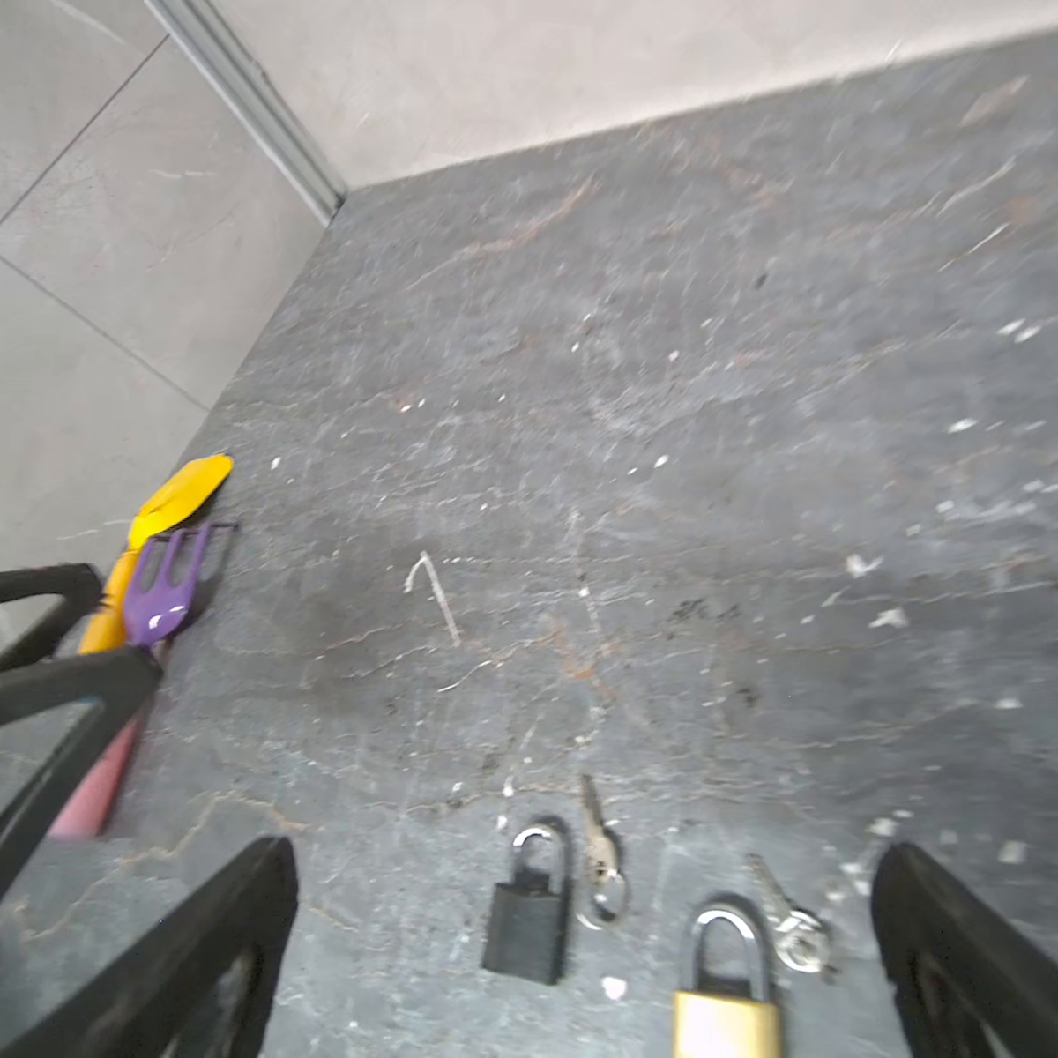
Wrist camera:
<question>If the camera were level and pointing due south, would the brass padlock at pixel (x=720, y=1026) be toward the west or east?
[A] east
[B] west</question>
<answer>[B]</answer>
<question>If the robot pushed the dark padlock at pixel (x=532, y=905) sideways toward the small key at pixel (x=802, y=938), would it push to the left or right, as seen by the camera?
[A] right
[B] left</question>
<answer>[A]</answer>
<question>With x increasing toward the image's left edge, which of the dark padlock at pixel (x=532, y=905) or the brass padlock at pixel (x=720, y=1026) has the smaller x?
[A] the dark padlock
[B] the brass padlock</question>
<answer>[B]</answer>
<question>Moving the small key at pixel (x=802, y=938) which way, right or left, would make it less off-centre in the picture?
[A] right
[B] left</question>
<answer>[B]</answer>
